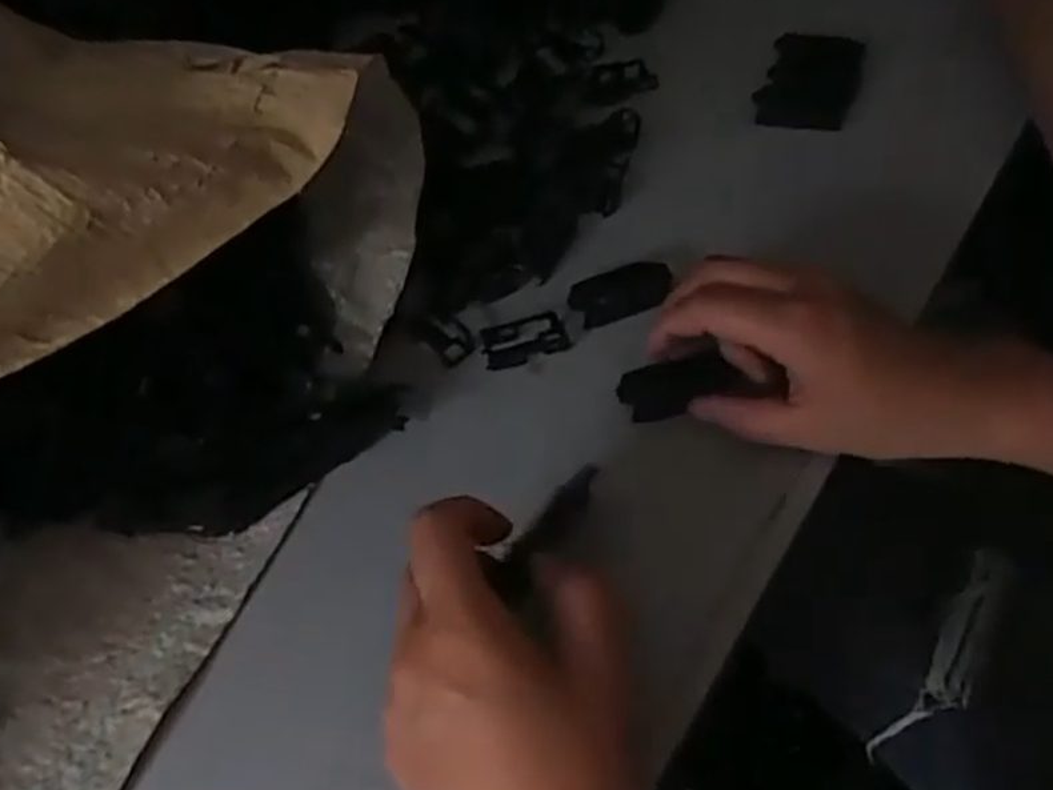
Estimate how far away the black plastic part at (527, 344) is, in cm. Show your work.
Edge pixels: (482, 354), (567, 329)
Actual size ≈ 4.2 cm
Size in the image = √((567 − 482)² + (354 − 329)²) = 89 px
Focal length ≈ 930 px
Distance = focal length × actual size / size in the image = 930 × 4.2 / 89 = 43.9 cm
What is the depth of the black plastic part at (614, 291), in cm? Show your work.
Edge pixels: (568, 310), (672, 272)
Actual size ≈ 5.3 cm
Size in the image = √((672 − 568)² + (310 − 272)²) = 111 px
Distance = focal length × actual size / size in the image = 930 × 5.3 / 111 = 44.4 cm
